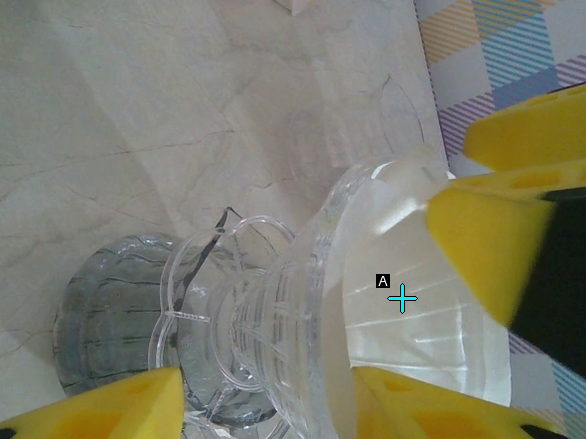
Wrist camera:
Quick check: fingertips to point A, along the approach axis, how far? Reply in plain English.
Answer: The approach depth from the fingertips to point A is about 51 millimeters.
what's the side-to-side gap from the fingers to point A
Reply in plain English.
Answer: The side offset from the fingertips to point A works out to 51 millimeters right.
